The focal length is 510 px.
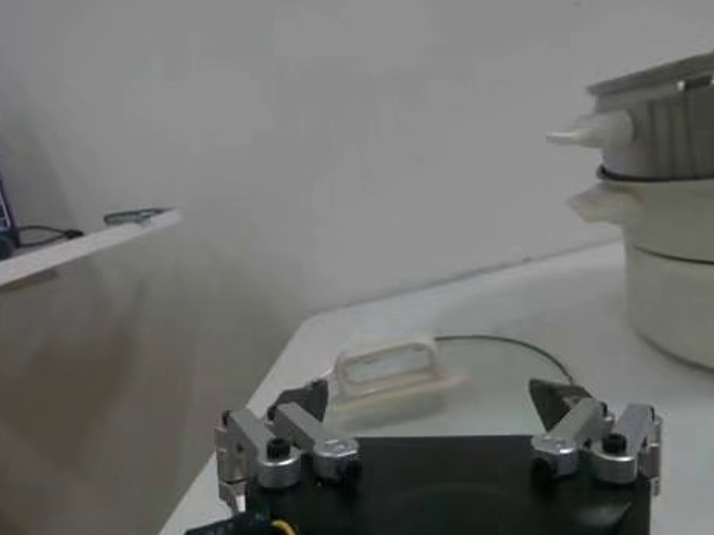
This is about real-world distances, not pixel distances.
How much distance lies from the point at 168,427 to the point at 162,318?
0.671 ft

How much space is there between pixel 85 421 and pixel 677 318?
963mm

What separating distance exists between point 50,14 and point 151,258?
37.3cm

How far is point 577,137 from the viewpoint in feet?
1.176

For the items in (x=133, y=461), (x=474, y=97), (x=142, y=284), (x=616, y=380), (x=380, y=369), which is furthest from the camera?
(x=133, y=461)

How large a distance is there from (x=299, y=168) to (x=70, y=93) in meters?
0.363

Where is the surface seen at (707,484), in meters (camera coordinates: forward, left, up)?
(0.258, -0.192, -0.119)

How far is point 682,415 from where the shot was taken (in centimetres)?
31.4

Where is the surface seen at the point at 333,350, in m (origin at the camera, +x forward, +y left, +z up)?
(0.624, 0.026, -0.101)

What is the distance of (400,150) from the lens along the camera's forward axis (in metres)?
0.724

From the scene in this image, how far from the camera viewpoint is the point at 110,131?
79.6 cm

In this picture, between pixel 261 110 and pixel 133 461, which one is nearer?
pixel 261 110

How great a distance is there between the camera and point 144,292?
0.858 metres

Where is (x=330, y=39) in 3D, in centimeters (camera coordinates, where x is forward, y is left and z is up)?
(70.3, 3.4, 31.4)

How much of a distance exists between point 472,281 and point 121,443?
2.284 feet

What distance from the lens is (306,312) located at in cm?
81.3

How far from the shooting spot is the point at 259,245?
79.9cm

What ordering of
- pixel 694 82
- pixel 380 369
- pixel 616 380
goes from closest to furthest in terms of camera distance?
pixel 694 82, pixel 616 380, pixel 380 369

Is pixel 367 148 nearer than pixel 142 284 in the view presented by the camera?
Yes

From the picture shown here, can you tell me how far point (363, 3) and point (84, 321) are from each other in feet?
2.224

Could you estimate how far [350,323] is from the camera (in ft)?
2.299

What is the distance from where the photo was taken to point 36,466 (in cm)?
99.2

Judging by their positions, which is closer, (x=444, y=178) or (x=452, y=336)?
(x=452, y=336)
